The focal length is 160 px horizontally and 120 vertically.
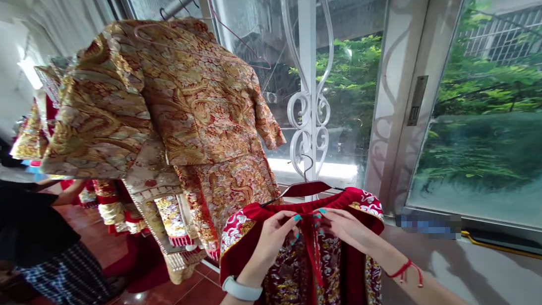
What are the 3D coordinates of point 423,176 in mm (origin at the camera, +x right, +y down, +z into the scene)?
(1852, 387, 1720)

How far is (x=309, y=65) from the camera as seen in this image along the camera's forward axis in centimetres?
33.1

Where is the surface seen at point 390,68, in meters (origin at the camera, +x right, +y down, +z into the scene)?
(0.363, -0.335, 0.469)

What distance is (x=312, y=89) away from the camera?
13.83 inches

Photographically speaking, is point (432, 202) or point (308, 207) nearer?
point (308, 207)

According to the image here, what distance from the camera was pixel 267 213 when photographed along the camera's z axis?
1.156ft

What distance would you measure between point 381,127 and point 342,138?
145 millimetres

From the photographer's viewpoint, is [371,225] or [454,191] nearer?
[371,225]

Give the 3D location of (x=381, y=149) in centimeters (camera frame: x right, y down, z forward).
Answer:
(41.6, -1.2, 55.7)

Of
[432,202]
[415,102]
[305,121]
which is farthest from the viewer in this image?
[432,202]

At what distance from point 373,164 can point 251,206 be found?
1.705ft

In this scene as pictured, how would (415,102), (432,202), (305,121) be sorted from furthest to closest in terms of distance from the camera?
(432,202) > (415,102) > (305,121)

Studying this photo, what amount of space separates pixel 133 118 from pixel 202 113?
150 millimetres

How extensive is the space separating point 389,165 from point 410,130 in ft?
0.58

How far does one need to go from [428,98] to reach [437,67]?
99 mm

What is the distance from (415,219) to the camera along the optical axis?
529mm

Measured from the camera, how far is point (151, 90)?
398mm

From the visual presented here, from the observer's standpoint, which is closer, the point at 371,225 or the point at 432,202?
the point at 371,225

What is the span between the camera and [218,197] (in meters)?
0.55

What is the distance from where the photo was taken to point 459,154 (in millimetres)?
1738

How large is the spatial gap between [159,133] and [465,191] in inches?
39.58

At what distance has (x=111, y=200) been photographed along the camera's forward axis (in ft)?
1.89

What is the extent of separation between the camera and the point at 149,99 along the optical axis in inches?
15.91
